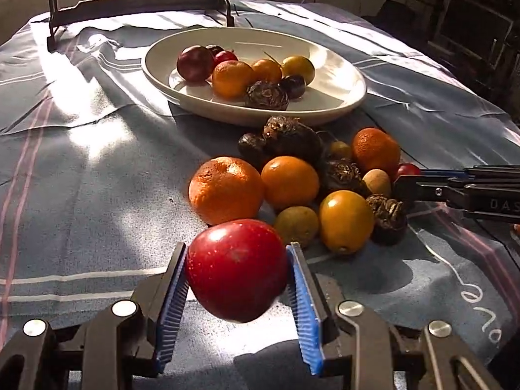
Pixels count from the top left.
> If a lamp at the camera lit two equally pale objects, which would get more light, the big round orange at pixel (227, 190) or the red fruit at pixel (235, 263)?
the red fruit
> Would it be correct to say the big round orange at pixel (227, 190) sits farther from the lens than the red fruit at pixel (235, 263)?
yes
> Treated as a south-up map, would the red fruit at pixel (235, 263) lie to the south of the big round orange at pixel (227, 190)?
no
